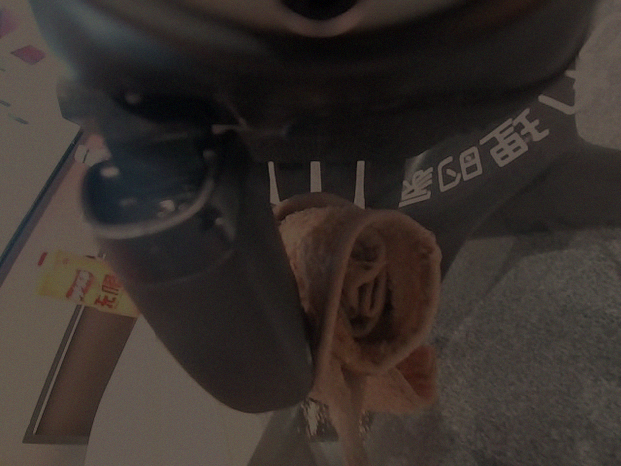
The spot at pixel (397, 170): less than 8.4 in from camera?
Yes.
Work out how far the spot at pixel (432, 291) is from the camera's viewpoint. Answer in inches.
Approx. 3.3 in.
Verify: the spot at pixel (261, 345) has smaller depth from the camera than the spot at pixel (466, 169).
Yes.
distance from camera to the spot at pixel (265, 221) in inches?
Approx. 2.4 in.
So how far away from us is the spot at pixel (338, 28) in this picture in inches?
Approx. 1.6 in.
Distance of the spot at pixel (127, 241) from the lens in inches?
Approx. 1.9 in.
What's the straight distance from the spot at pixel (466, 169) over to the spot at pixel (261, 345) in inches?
Approx. 6.4 in.
